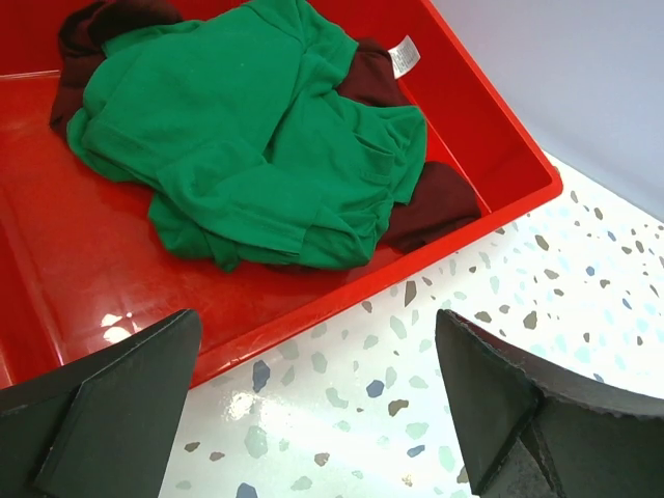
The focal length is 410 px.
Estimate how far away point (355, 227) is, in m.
0.301
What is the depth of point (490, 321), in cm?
37.7
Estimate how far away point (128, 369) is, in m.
0.096
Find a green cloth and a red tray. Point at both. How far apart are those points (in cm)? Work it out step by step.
Green cloth: at (220, 113), depth ≈ 27.6 cm
Red tray: at (86, 269), depth ≈ 26.4 cm
Gap in the image plane ≈ 13.6 cm
Depth gap = 27.6 - 26.4 = 1.2 cm
Straight-line distance = sqrt(gap in the image plane^2 + depth gap^2) = sqrt(13.6^2 + 1.2^2) = 13.7 cm
